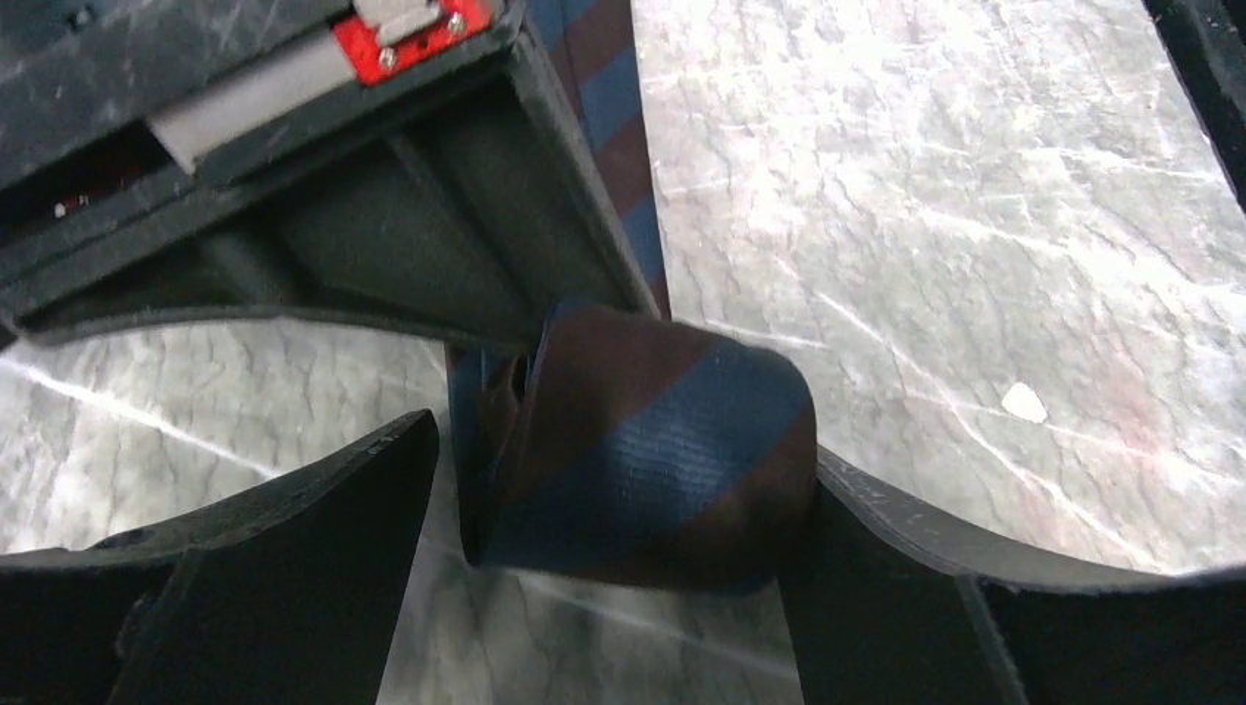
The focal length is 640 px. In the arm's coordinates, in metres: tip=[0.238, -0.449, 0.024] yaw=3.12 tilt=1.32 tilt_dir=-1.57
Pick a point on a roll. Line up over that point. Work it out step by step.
Roll: at (648, 457)
Spot straight below the gripper: (599, 441)
Error right in the picture ~ 0.014 m
Error up in the picture ~ -0.020 m
Picture right, in the arm's axes = (cos(yaw), sin(yaw)) = (cos(3.12), sin(3.12)) = (-1.000, 0.022)
Picture up, in the arm's axes = (-sin(yaw), cos(yaw)) = (-0.022, -1.000)
Move = error right * picture right + error up * picture up = 0.014 * (-1.000, 0.022) + (-0.020) * (-0.022, -1.000) = (-0.014, 0.020) m
Target = tip + move = (0.238, -0.449) + (-0.014, 0.020) = (0.224, -0.429) m
Distance to move = sqrt((-0.014)**2 + 0.020**2) = 0.024 m
Already lined up (within 0.02 m)? 0.024 >= 0.02, so no
